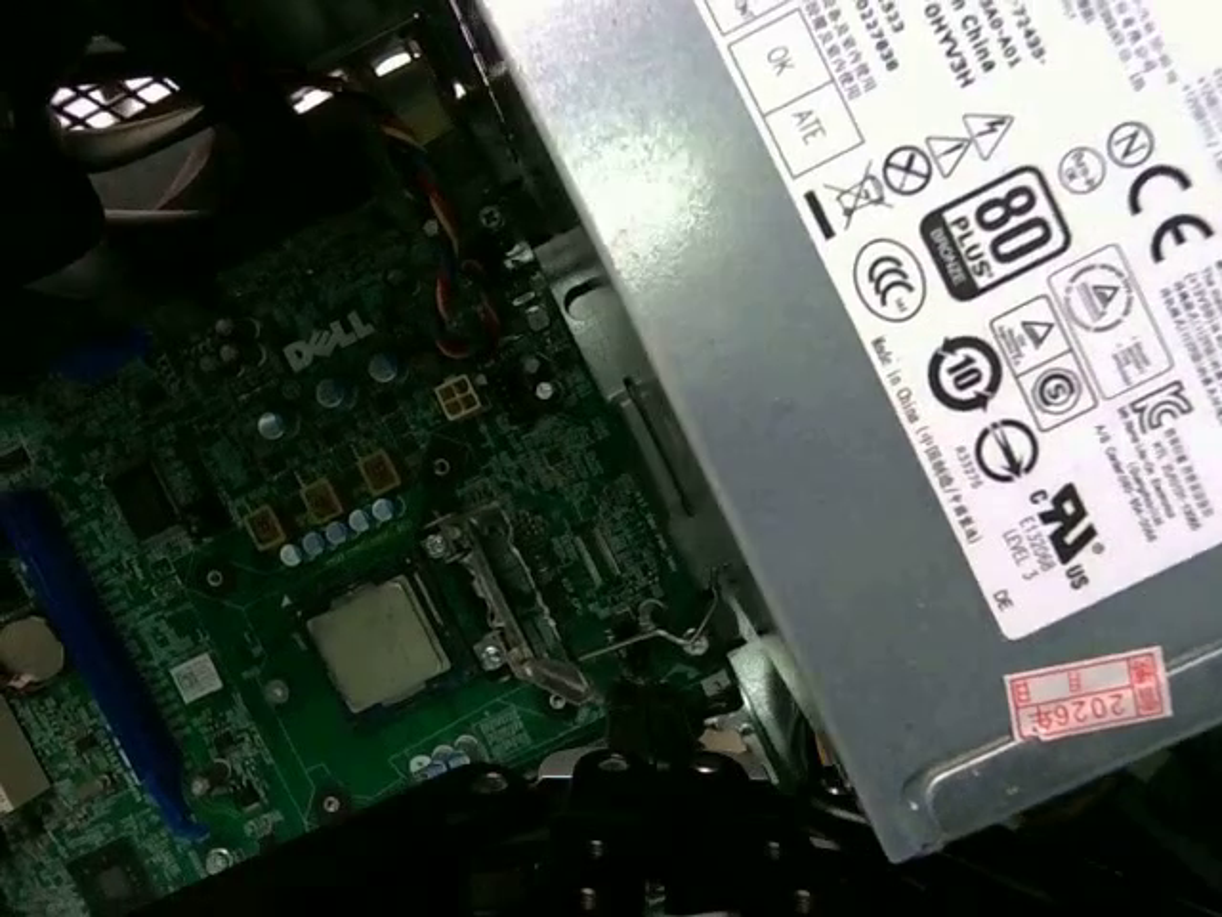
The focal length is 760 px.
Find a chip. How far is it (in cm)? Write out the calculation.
Location: (375, 639)
Opposite edges: (354, 593), (404, 698)
Size in the image = sqrt((404 - 354)^2 + (698 - 593)^2) = 116 px
True size: about 3.3 cm
Depth = focal length * true size / size in the image = 760 * 3.3 / 116 = 21.6 cm
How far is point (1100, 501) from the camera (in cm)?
7.0
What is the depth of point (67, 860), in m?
0.227
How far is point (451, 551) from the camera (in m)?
0.216
